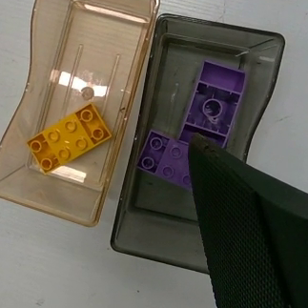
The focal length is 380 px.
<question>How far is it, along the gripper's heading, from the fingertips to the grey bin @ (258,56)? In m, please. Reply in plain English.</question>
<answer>The gripper's remaining advance to be level with the grey bin @ (258,56) is 0.114 meters.</answer>
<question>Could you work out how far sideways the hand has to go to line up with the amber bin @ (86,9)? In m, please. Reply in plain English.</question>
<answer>The sideways correction needed to align the end effector with the amber bin @ (86,9) is 0.010 meters to the left.</answer>
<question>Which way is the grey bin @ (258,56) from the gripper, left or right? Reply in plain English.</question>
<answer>Relative to my fingers, the grey bin @ (258,56) is on my right.</answer>
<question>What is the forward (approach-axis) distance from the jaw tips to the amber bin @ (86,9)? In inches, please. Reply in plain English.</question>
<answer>The gripper's remaining advance to be level with the amber bin @ (86,9) is 6.7 inches.</answer>
